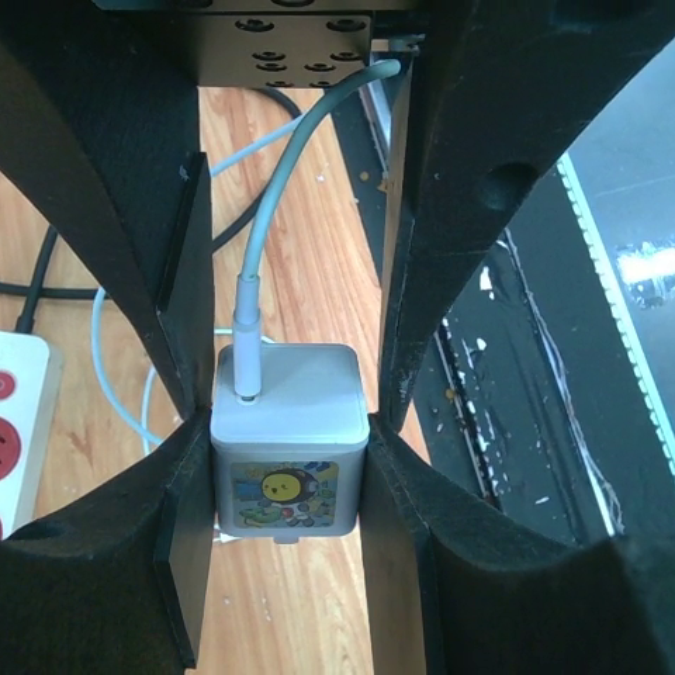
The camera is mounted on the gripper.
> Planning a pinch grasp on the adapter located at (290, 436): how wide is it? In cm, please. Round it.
3
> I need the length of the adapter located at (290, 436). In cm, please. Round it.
4
